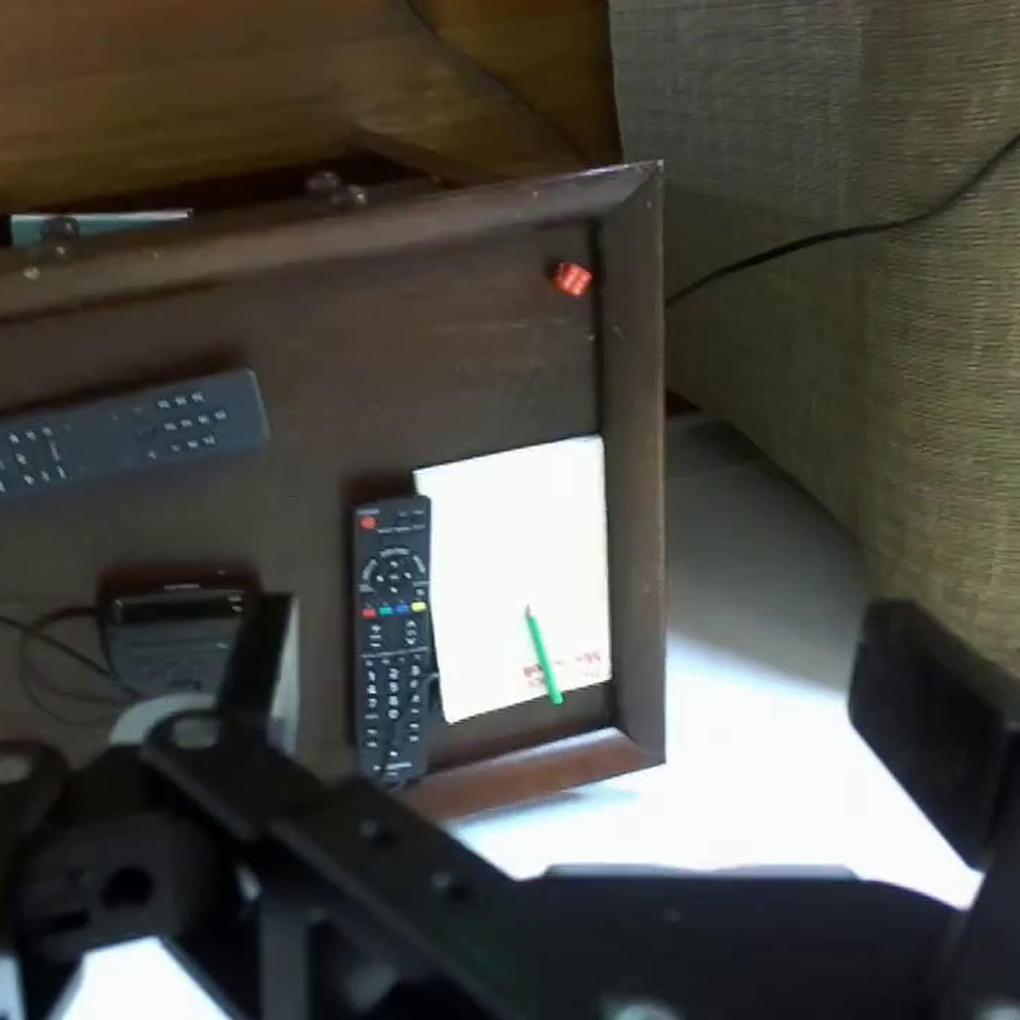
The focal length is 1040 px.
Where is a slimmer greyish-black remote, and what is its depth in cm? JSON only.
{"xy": [108, 435], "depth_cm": 58.9}
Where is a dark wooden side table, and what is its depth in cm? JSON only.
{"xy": [636, 354], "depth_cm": 64.0}
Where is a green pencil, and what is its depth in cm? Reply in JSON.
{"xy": [543, 653], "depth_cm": 71.0}
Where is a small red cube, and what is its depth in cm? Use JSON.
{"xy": [571, 276], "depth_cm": 62.0}
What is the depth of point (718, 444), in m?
1.275
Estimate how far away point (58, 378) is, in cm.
58.4
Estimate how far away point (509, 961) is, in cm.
7.4
